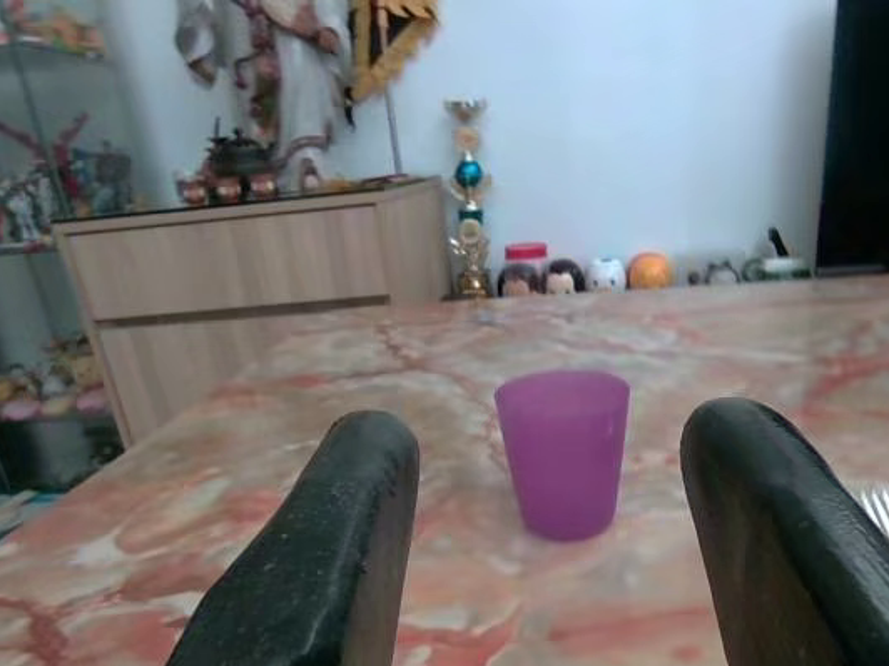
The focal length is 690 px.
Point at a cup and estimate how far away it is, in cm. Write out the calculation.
Pixel: (562, 418)
Opposite edges: (508, 456), (622, 456)
Size in the image = 622 - 508 = 114 px
Actual size ≈ 6.1 cm
Distance = focal length × actual size / size in the image = 690 × 6.1 / 114 = 36.9 cm
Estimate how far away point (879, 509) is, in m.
0.38
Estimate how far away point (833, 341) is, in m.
0.70
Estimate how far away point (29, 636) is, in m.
0.34
